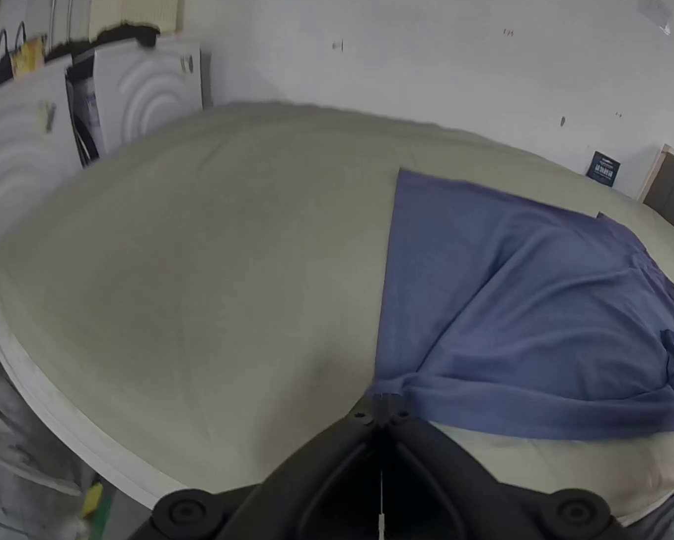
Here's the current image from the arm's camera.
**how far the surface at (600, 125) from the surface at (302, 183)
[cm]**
132 centimetres

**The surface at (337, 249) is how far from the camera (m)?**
0.31 metres

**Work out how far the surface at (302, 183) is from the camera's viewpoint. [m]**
0.41 metres

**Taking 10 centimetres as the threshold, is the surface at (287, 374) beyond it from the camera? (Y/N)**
Y

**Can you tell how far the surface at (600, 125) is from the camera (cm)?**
73 centimetres

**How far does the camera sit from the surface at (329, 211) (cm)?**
36 centimetres

